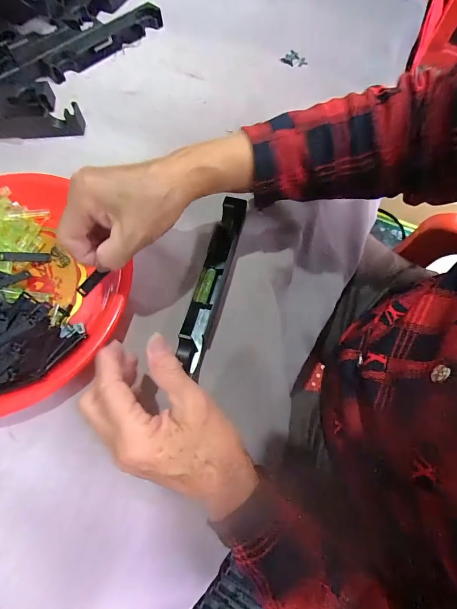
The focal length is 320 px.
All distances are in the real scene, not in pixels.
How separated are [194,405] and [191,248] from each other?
18.7 centimetres

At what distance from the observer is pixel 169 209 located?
0.817 ft

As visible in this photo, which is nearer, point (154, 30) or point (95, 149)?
point (95, 149)

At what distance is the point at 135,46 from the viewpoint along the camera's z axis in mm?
485

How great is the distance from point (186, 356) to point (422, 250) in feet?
1.208

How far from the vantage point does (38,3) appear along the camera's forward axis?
18.03 inches

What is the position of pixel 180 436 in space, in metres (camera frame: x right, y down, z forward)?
(-0.030, 0.082, 0.199)

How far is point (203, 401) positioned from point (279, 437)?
0.156 meters

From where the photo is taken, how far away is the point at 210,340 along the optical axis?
0.314 m

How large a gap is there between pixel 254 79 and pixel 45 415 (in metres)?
0.503

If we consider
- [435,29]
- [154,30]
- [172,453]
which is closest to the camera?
[172,453]

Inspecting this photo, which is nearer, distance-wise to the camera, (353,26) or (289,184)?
(289,184)

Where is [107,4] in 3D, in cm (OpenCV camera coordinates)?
(-19.3, -47.8, 50.7)

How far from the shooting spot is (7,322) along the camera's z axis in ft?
0.936

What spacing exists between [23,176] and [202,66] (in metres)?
0.297

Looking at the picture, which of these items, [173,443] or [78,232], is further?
[78,232]

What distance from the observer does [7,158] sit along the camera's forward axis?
413mm

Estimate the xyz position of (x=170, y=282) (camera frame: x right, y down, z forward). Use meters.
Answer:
(-0.061, -0.023, 0.334)

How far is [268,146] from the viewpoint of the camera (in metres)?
0.255

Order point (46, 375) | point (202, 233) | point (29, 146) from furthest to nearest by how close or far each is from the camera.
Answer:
point (29, 146), point (202, 233), point (46, 375)

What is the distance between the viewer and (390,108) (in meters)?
0.251

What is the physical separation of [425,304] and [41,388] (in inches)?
13.11

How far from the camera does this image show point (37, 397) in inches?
10.79
